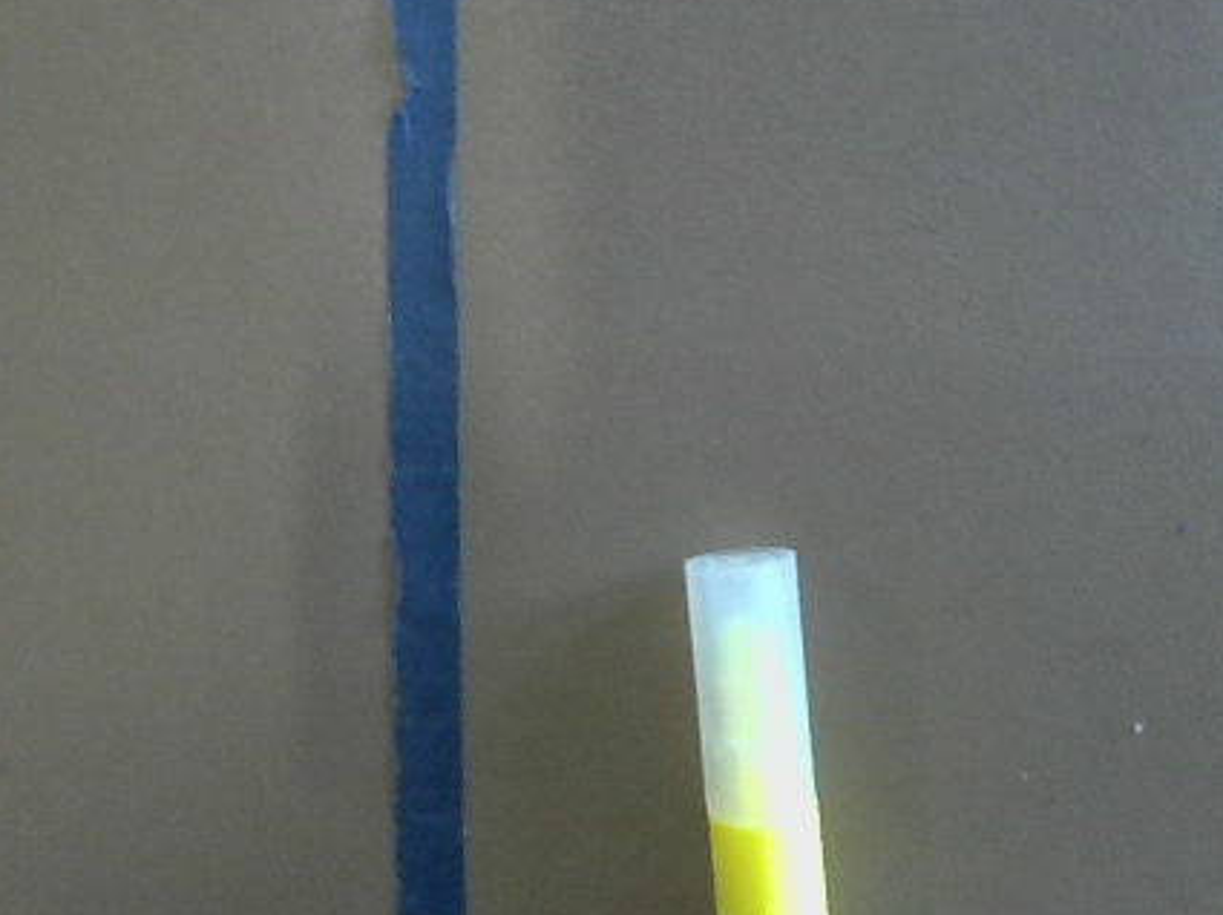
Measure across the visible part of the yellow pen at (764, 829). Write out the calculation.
Actual span ≈ 1.5 cm
Endpoints: (709, 835), (818, 825)
Span in pixels = sqrt((818 - 709)^2 + (835 - 825)^2) = 109 px
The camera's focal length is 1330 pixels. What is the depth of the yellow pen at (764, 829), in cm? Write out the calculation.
Depth = focal length * actual span / span in pixels = 1330 * 1.5 / 109 = 18.3 cm
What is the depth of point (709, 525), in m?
0.19
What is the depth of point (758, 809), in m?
0.18
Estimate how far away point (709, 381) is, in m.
0.19
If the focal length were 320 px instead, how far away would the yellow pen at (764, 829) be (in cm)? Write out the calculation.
Depth = focal length * actual span / span in pixels = 320 * 1.5 / 109 = 4.4 cm
